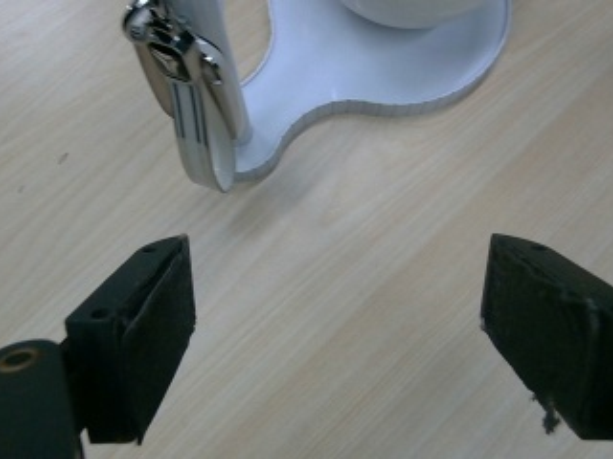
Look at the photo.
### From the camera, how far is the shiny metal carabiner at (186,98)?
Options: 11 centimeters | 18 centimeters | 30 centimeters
18 centimeters

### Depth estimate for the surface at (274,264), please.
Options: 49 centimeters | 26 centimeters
26 centimeters

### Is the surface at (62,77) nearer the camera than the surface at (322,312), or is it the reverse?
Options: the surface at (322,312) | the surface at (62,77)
the surface at (322,312)

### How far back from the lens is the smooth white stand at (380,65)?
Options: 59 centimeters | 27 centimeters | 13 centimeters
27 centimeters

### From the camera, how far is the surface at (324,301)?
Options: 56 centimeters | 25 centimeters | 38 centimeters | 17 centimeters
25 centimeters

